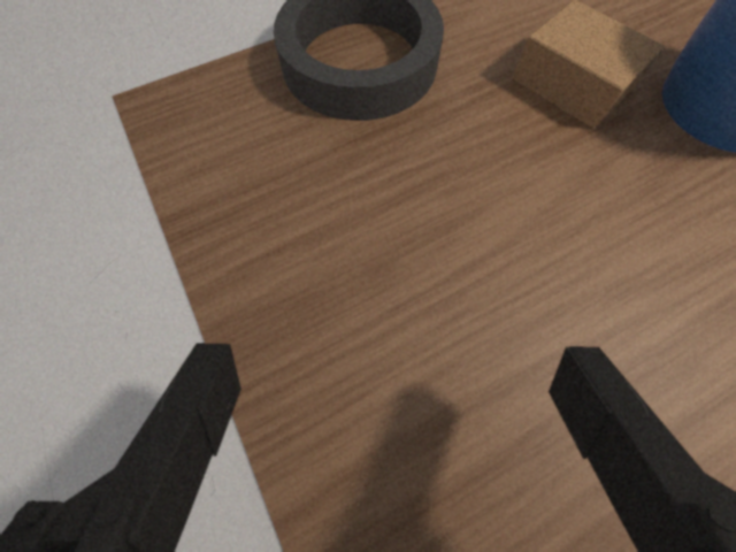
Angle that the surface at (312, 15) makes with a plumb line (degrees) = 0
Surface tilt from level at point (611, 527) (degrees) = 0
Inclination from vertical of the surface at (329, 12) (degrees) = 0
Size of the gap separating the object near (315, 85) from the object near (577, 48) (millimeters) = 48
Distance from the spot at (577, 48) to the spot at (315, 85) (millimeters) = 149
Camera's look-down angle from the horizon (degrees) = 67
